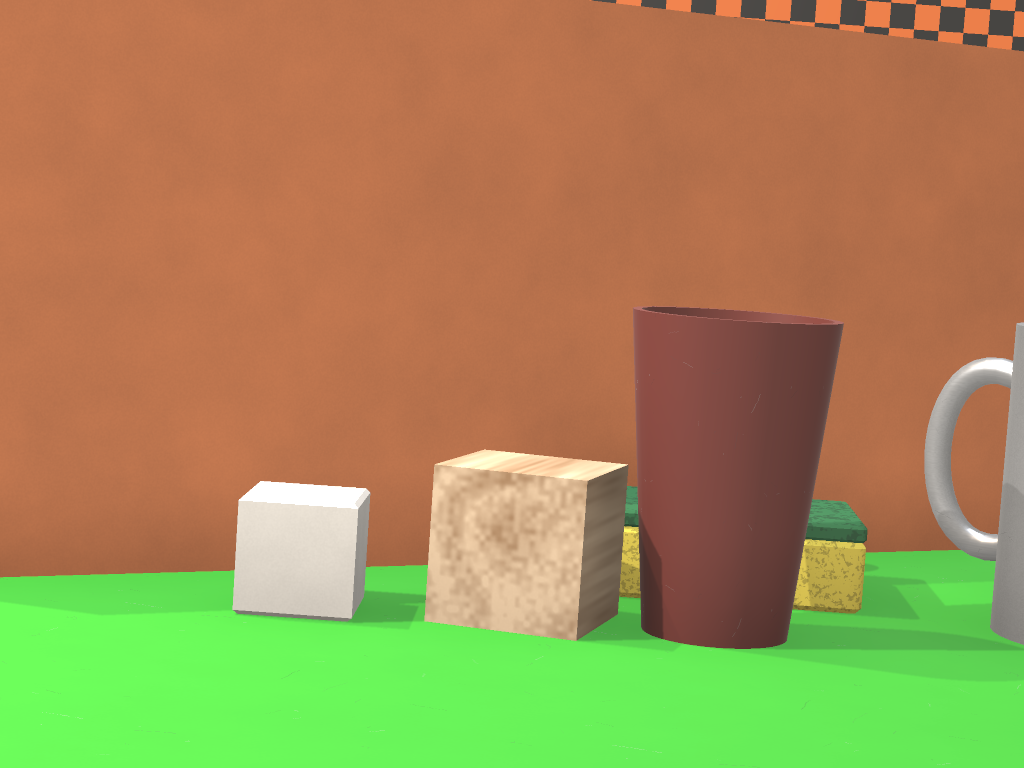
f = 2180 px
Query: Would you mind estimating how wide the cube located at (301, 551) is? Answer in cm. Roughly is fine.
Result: 4 centimetres
